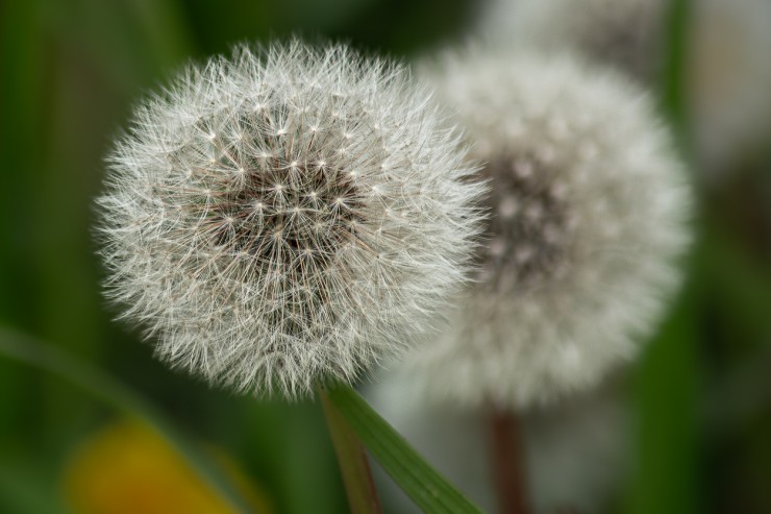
width of the dandelion seed at (285, 217) ... 0.043 meters.
distance from camera to the dandelion seed at (285, 217) ... 0.171 meters.
